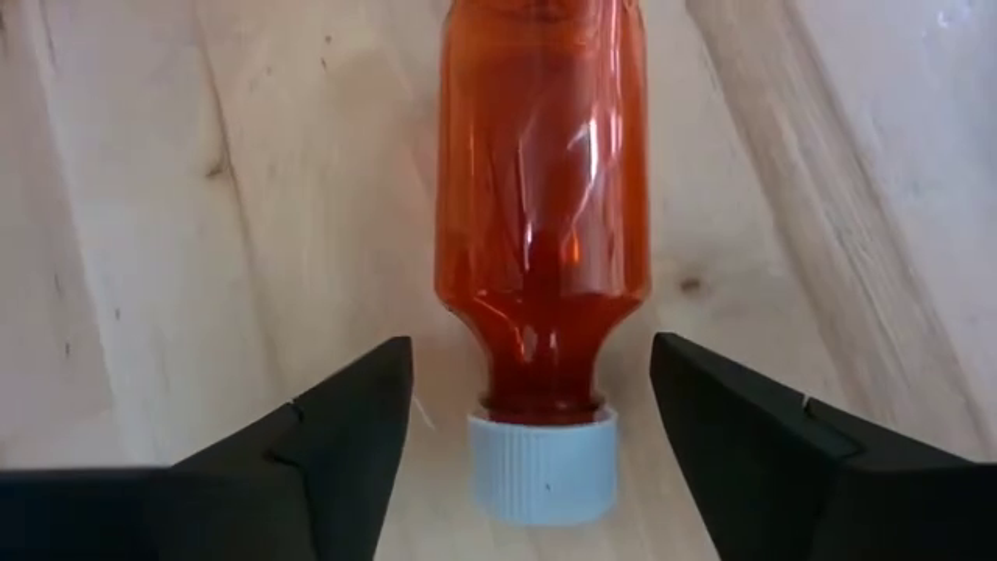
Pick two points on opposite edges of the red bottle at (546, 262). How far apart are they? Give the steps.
Actual size ≈ 4.1 cm
Endpoints: (436, 262), (647, 262)
Apparent size = 647 - 436 = 211 px
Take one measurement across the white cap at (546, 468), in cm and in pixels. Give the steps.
Actual size ≈ 2.7 cm
Endpoints: (474, 472), (616, 465)
Apparent size = √((616 - 474)² + (472 - 465)²) = 142 px
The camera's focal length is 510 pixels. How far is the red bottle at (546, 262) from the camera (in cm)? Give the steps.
Distance = focal length · actual size / apparent size = 510 · 4.1 / 211 = 9.9 cm
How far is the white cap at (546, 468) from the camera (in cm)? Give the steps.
Distance = focal length · actual size / apparent size = 510 · 2.7 / 142 = 9.7 cm
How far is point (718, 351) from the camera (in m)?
0.115
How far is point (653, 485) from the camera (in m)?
0.113
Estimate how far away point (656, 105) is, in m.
0.121
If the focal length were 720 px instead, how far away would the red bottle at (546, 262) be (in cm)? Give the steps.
Distance = focal length · actual size / apparent size = 720 · 4.1 / 211 = 14.0 cm
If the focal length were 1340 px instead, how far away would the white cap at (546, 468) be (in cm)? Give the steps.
Distance = focal length · actual size / apparent size = 1340 · 2.7 / 142 = 25.5 cm
